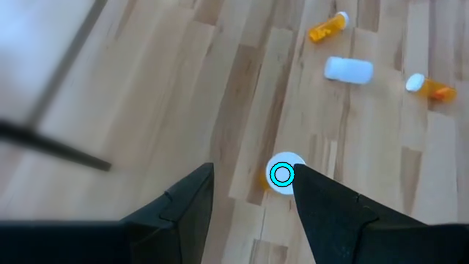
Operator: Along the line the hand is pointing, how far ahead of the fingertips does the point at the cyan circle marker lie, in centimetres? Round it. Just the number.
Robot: 13
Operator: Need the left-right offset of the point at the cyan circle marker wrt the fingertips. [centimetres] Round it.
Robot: right by 4
